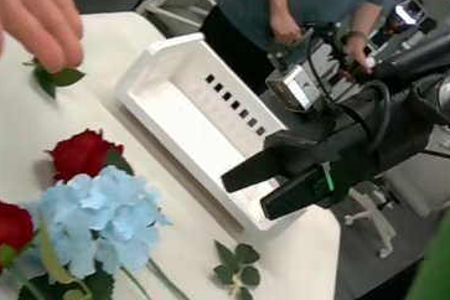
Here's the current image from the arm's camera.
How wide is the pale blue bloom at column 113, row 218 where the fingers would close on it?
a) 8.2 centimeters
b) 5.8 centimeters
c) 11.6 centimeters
c)
